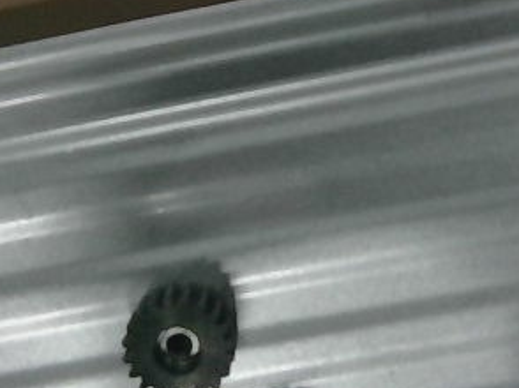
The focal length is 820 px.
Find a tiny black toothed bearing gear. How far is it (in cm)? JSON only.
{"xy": [180, 335], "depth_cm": 15.9}
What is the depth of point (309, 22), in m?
0.16
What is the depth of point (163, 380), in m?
0.15
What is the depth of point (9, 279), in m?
0.17
